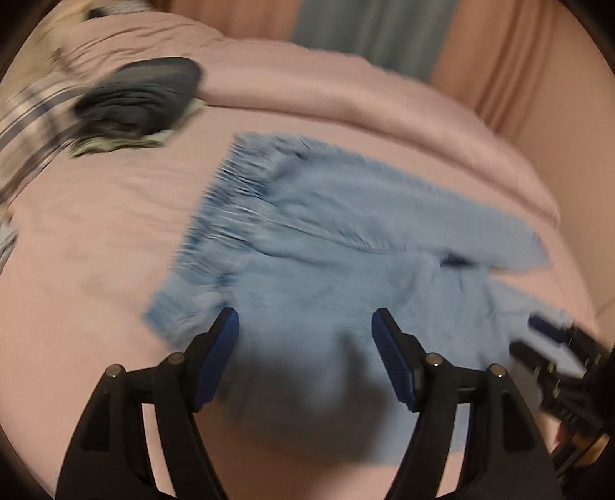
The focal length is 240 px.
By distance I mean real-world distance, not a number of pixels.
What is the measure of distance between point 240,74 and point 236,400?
1.822 feet

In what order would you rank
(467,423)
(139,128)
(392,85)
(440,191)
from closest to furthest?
(467,423), (139,128), (440,191), (392,85)

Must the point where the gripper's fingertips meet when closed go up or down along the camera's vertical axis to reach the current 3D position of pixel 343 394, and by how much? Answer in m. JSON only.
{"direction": "down", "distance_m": 0.063}

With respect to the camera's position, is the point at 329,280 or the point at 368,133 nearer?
the point at 329,280

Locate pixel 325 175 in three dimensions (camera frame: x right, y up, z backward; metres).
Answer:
(0.020, 0.091, -0.280)

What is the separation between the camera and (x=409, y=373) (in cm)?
7.0

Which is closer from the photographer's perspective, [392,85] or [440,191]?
[440,191]

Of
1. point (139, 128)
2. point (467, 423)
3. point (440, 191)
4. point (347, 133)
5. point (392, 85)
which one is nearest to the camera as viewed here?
point (467, 423)

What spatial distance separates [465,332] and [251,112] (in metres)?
0.51

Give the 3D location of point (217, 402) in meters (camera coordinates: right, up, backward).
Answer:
(-0.058, -0.096, -0.119)

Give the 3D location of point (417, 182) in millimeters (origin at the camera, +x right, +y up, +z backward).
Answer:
(175, 110, -343)

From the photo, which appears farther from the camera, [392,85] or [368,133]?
[392,85]

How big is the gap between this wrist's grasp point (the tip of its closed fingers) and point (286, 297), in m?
0.05

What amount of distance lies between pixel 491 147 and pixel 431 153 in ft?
0.80

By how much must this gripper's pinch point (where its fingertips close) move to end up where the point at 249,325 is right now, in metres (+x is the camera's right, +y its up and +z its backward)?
(-0.041, -0.018, -0.025)

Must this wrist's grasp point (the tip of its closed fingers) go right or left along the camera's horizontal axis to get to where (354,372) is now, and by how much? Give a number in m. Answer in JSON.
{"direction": "right", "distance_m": 0.033}

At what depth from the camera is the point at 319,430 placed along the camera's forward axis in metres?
0.12

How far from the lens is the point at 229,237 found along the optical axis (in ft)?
0.62

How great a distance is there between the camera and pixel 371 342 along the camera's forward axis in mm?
168

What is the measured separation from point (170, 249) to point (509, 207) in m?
0.71

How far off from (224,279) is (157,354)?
7.8 centimetres

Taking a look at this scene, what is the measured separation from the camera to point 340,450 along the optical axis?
112 mm

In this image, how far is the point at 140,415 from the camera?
0.172ft

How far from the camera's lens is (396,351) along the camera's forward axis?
84 millimetres

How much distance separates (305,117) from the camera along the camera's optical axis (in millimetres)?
436

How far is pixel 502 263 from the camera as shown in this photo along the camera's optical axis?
0.28 m

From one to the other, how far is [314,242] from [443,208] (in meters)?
0.23
